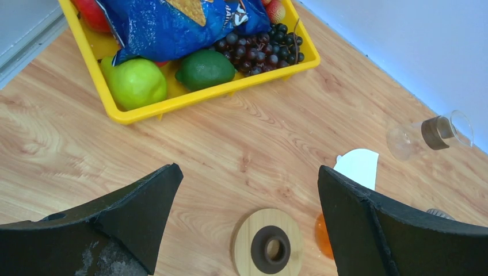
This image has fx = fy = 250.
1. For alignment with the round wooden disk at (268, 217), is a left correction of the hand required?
no
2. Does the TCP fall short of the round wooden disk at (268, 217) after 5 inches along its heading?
no
